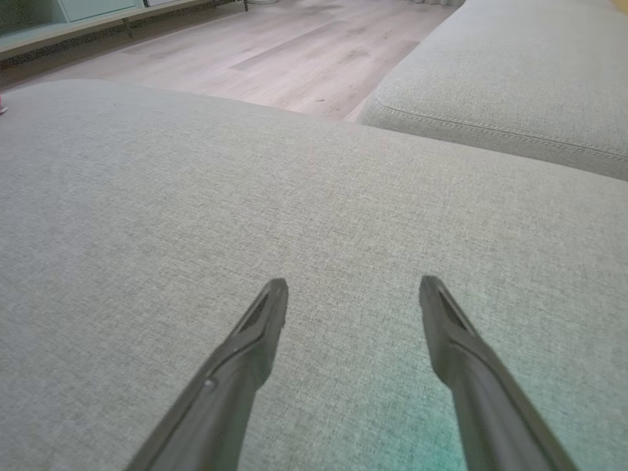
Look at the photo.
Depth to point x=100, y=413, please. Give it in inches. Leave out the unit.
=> 4.9
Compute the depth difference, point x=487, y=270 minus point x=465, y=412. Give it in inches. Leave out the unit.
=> 3.7
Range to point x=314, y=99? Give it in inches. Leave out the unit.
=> 53.6
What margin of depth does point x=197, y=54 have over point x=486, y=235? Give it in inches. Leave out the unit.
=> 65.7
